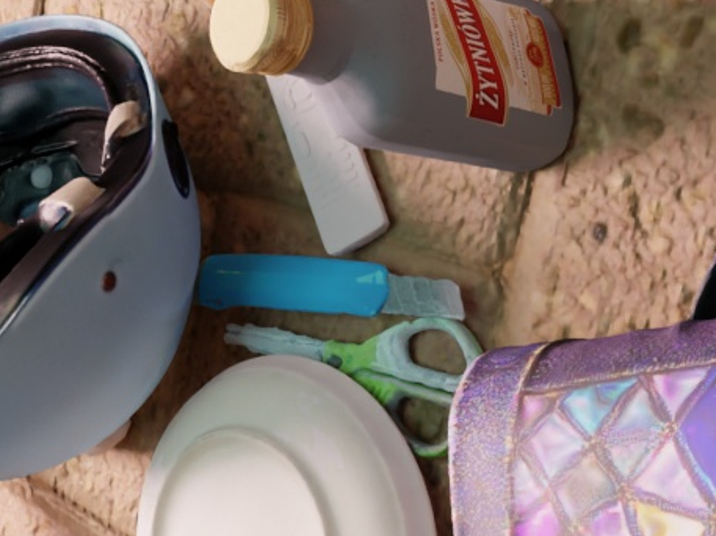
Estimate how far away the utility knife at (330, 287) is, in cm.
68.1
